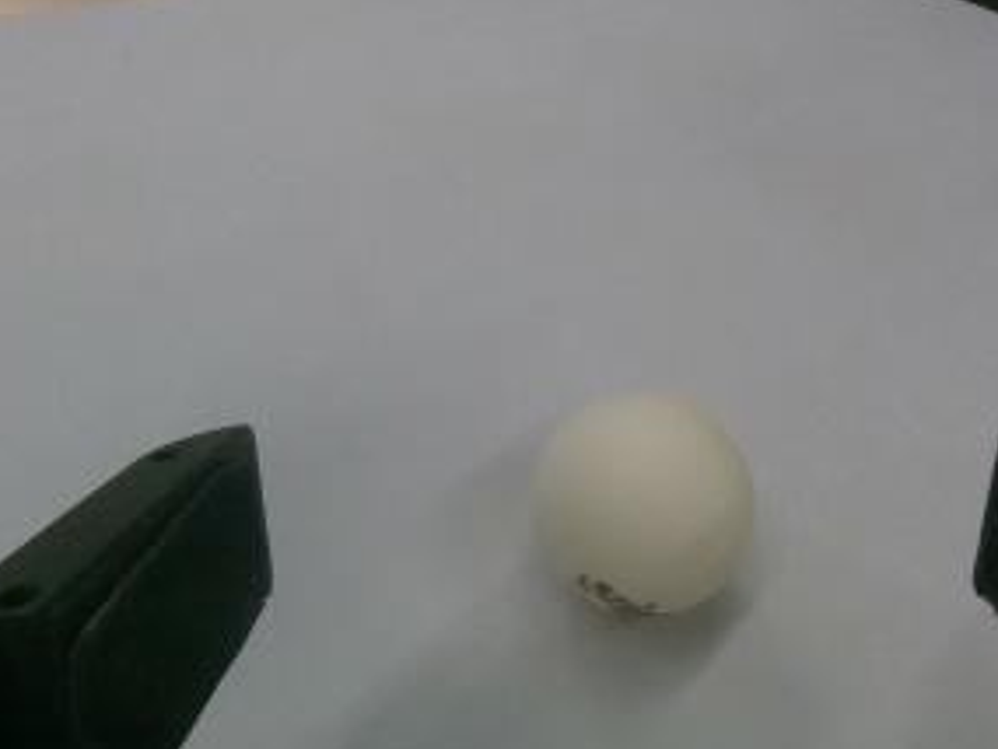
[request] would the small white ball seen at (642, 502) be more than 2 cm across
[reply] Yes.
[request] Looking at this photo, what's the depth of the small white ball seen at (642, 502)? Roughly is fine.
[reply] 0.12 m.
